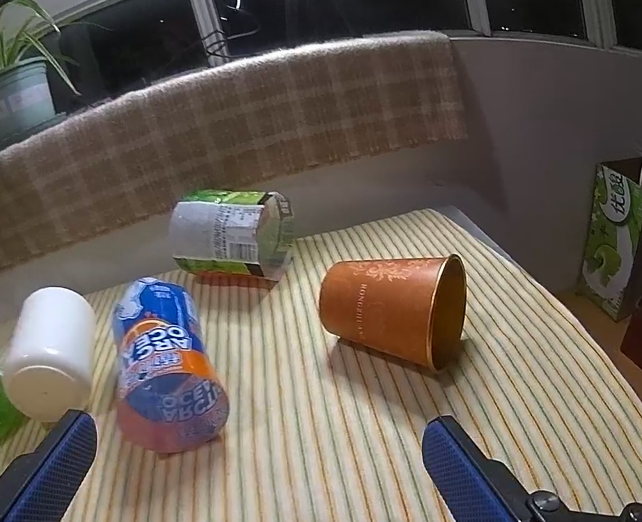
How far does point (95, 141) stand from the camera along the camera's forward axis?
34.5 centimetres

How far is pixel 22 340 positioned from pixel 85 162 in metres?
0.212

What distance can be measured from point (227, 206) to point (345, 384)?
0.602 feet

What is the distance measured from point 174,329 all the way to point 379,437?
14.2cm

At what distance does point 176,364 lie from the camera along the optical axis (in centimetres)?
19.6

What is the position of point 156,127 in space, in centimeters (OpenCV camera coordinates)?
(-16.2, -14.0, 36.0)

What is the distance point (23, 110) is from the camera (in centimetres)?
40.7

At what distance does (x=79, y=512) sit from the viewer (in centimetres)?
17.1

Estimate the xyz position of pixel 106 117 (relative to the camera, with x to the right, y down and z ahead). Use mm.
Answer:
(-212, -154, 340)

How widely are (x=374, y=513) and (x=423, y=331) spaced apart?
0.335ft

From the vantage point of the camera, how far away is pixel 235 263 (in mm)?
337

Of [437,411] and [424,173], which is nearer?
[437,411]

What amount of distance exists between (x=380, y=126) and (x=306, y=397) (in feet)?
1.014

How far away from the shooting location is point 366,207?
18.51 inches

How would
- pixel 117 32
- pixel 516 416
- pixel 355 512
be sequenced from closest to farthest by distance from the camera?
pixel 355 512, pixel 516 416, pixel 117 32

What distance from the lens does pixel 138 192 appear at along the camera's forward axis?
0.386 metres

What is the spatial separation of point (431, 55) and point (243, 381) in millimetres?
393

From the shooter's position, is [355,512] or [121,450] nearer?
[355,512]

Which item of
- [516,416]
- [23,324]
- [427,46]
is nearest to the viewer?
[516,416]

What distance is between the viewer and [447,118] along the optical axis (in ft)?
1.412

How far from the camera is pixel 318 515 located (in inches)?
6.78

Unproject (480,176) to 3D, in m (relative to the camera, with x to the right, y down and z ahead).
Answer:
(0.220, -0.116, 0.497)

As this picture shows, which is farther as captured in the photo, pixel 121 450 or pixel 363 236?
pixel 363 236
